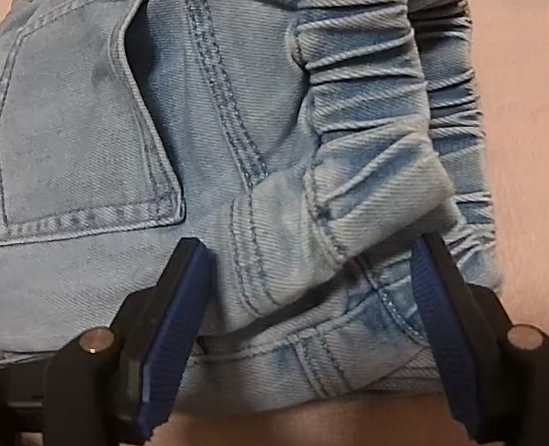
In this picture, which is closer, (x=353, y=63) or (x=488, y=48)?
(x=353, y=63)

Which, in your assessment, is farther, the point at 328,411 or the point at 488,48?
the point at 488,48

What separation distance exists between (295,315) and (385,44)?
7.4cm

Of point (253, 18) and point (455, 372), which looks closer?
point (455, 372)

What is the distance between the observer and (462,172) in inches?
5.21

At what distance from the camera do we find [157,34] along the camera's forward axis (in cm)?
14.3

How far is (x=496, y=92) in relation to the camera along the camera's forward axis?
0.521ft

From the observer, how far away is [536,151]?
145 millimetres

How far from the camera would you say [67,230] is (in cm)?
15.8

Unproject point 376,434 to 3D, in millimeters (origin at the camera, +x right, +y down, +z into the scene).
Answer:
(28, 65, 129)

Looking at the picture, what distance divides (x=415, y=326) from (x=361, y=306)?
0.01m

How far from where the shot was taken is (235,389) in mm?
130

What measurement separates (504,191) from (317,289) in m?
0.07

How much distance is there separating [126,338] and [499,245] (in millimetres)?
111

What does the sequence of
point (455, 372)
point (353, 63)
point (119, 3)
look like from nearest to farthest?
point (455, 372)
point (353, 63)
point (119, 3)

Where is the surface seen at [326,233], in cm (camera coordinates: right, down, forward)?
(1.2, 0.3, 11.2)

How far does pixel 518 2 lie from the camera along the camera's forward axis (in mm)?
175

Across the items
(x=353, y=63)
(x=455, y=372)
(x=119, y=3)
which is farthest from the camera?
(x=119, y=3)

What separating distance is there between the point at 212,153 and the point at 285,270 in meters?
0.04

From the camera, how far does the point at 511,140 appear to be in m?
0.15

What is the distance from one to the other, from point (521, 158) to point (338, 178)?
7.8 cm

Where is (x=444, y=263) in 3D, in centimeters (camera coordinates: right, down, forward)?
(3.6, 1.0, 9.8)

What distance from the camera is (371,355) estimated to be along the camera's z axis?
0.12 metres
